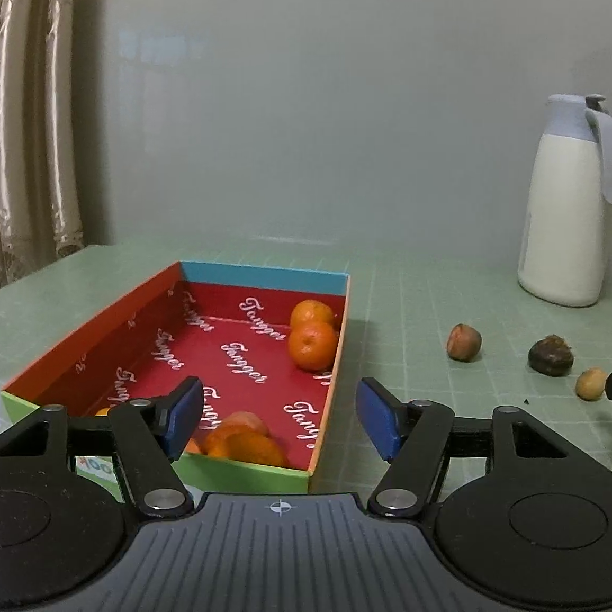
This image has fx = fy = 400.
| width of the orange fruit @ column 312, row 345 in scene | 4 cm. |
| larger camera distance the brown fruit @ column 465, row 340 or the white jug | The white jug. |
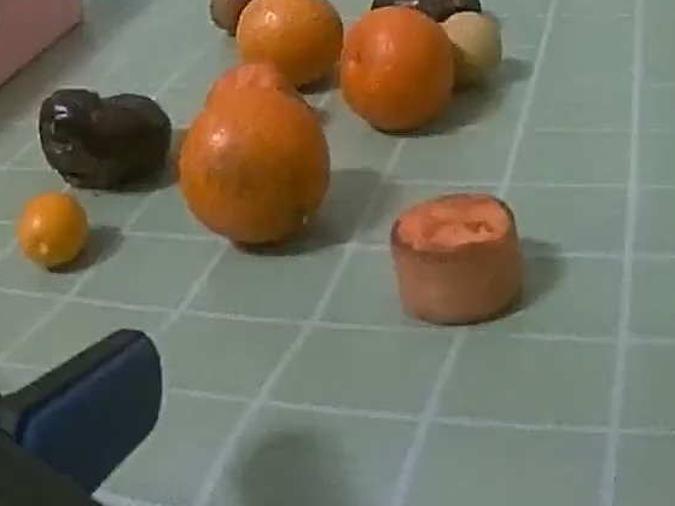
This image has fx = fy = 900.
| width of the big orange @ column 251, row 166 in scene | 4 cm. |
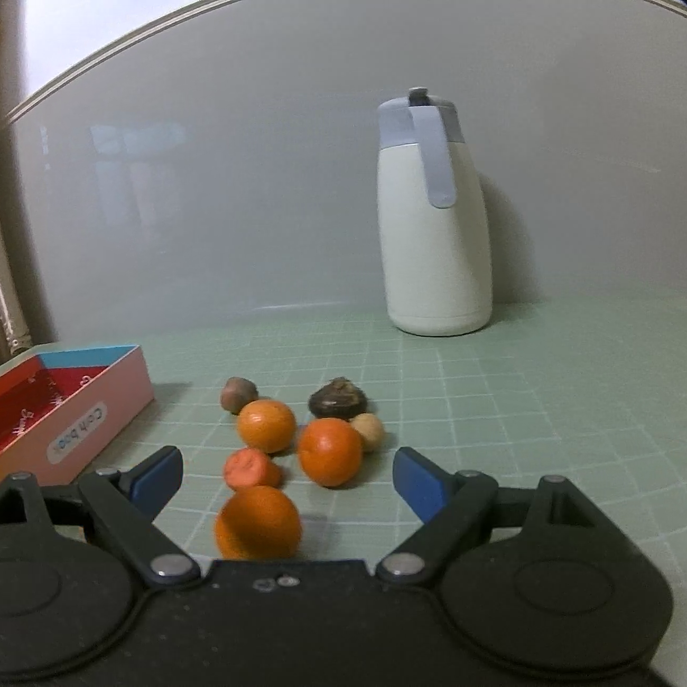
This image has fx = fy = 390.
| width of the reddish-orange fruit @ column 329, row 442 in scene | 4 cm. |
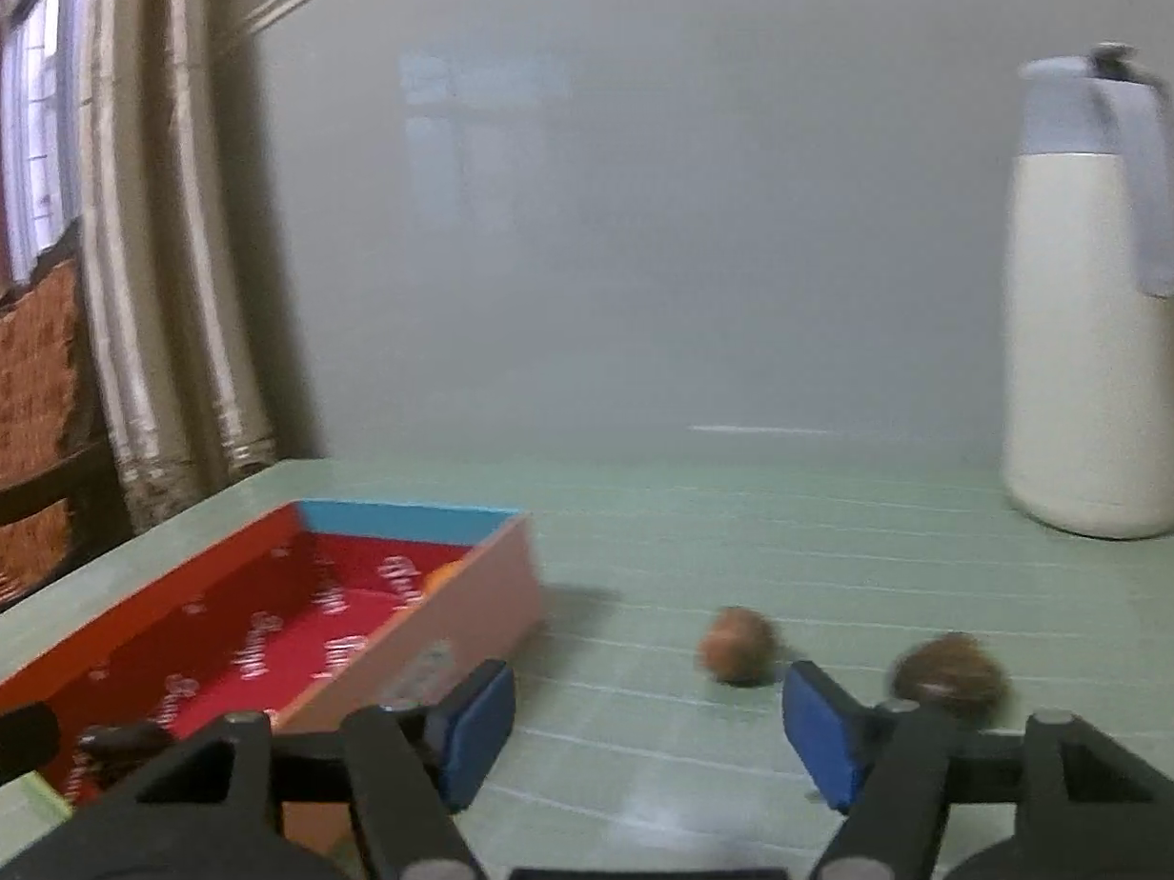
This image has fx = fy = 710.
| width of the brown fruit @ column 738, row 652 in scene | 3 cm. |
